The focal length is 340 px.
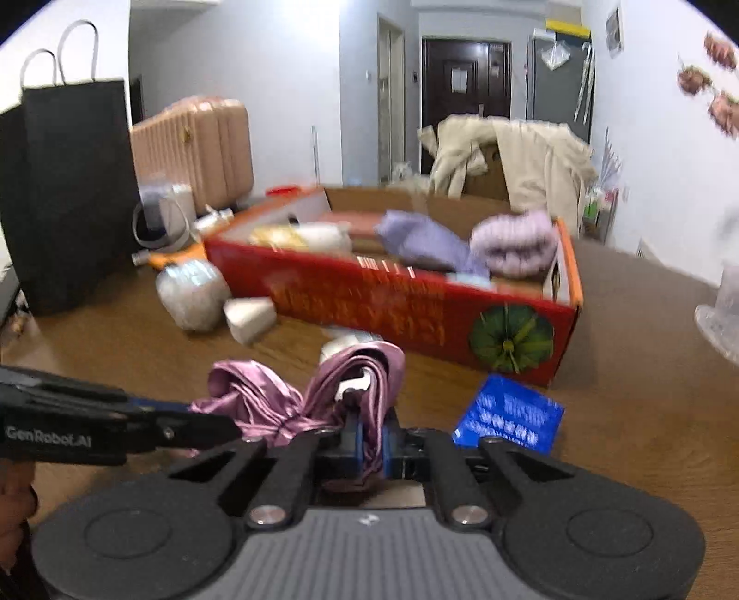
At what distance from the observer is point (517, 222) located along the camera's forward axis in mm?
340

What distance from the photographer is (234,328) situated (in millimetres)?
271

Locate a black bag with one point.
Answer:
(69, 184)

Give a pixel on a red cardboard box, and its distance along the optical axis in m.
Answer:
(396, 300), 0.237 m

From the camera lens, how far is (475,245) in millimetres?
353

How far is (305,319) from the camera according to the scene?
11.50 inches

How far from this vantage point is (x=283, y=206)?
0.391 meters

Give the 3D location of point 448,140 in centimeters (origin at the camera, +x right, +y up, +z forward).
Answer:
(24.6, 61.6, 94.8)

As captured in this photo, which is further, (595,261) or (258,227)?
(595,261)

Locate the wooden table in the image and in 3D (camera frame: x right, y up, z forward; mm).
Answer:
(623, 369), at (217, -30, 236)

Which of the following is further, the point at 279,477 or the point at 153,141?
the point at 153,141

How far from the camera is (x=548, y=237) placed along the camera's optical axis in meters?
0.306

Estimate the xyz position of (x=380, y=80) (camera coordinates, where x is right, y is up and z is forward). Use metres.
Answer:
(0.100, 2.687, 2.911)

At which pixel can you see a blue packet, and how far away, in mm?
[507, 416], 175 mm

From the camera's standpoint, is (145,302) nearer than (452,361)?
No

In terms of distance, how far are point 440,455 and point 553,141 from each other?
107.3cm

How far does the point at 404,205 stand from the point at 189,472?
1.363 ft

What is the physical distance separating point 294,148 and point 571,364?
2.990 m

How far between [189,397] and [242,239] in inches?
7.29

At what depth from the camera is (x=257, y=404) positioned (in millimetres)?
155

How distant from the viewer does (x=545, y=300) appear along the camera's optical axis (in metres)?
0.193
